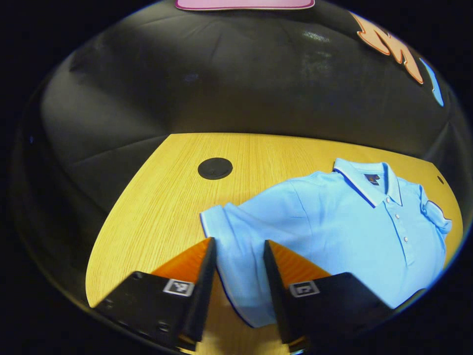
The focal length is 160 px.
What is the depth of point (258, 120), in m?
0.30
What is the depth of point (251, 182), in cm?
22.6
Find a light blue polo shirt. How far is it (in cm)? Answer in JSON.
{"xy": [346, 231], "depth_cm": 15.4}
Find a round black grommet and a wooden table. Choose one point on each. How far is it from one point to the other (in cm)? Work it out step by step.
Round black grommet: pixel (215, 168), depth ≈ 24.6 cm
Wooden table: pixel (158, 197), depth ≈ 20.3 cm
Difference across the image ≈ 9.0 cm
Depth difference = 24.6 - 20.3 = 4.3 cm
Total distance = √(difference across the image² + depth difference²) = √(9.0² + 4.3²) = 10.0 cm
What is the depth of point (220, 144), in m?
0.30
